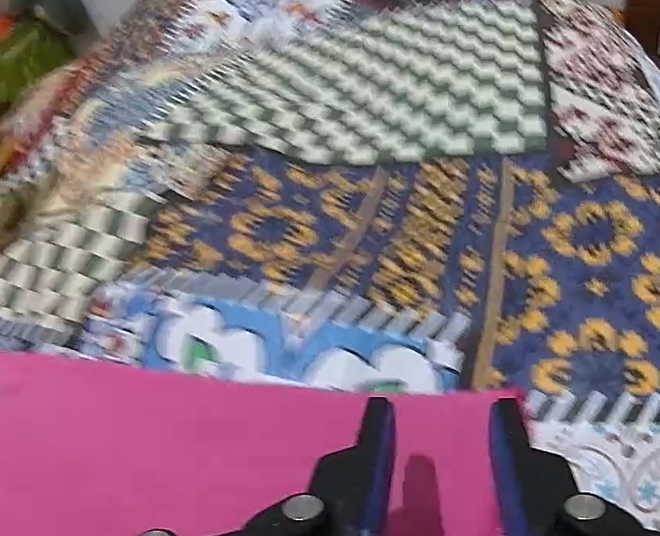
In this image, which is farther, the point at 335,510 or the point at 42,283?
the point at 42,283

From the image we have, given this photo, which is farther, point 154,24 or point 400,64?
point 154,24

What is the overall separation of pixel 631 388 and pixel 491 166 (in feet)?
0.488

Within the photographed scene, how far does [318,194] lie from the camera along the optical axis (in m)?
0.280

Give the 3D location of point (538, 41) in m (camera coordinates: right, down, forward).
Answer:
(0.146, -0.172, 0.314)

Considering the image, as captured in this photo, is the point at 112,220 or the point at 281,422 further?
the point at 112,220

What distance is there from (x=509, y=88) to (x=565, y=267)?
16.1 cm

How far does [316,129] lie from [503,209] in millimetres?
155

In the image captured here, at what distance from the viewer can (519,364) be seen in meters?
0.161

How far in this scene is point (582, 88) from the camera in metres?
0.268

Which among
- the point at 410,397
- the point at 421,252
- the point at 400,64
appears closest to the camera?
the point at 410,397

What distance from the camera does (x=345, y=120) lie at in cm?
32.9

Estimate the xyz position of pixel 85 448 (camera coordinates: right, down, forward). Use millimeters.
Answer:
(-87, 58, 146)

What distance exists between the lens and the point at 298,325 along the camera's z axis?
19.9 cm

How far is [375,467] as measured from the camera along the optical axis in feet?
0.289

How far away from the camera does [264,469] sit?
0.150m

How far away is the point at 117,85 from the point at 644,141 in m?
0.504

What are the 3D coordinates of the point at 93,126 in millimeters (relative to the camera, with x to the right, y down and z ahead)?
(-228, -132, 412)

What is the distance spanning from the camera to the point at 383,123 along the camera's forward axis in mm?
314

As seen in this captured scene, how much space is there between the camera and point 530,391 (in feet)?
0.501

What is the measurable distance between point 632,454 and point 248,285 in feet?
0.549

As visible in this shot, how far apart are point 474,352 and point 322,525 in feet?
0.378

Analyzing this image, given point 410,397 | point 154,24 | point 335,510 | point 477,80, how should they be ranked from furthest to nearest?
point 154,24 > point 477,80 > point 410,397 > point 335,510
